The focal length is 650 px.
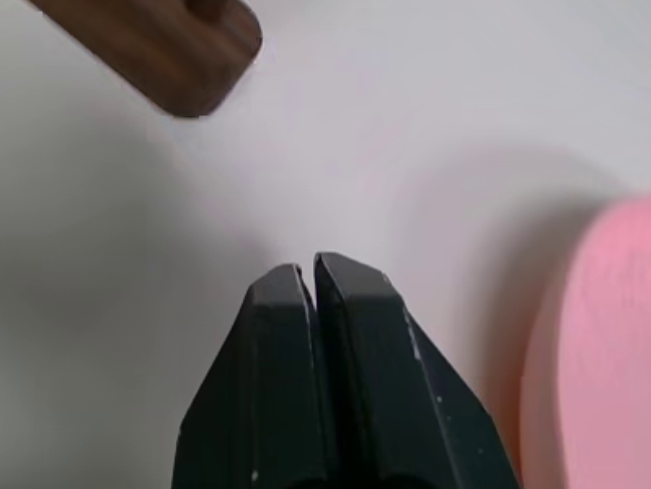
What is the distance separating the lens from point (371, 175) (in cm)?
17.1

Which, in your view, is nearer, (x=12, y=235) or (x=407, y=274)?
(x=12, y=235)

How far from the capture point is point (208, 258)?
132mm

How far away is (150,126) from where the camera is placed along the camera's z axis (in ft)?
0.460

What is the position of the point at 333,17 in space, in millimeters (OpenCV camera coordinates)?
(2, -68, 196)

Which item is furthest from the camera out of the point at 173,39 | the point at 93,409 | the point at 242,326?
the point at 173,39

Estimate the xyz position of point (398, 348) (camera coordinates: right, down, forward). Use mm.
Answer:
(8, 11, 71)

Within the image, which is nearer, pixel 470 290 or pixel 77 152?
pixel 77 152

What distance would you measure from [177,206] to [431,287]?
67 millimetres

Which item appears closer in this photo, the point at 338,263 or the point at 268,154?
the point at 338,263

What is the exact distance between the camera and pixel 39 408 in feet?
0.318

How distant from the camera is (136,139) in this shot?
0.447 feet

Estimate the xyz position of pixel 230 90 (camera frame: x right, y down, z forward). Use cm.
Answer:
(-2.3, -3.7, 15.4)

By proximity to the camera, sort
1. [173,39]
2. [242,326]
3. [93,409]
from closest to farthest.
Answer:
1. [242,326]
2. [93,409]
3. [173,39]

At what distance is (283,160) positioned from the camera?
15.7 centimetres

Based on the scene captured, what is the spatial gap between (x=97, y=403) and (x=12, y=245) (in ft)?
0.106

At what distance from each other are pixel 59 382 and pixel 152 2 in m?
0.082

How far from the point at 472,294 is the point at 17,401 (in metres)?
0.114

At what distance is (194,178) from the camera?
0.140 metres

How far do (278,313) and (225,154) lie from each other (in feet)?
0.265

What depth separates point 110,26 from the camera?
0.449 ft

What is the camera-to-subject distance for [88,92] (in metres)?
0.135
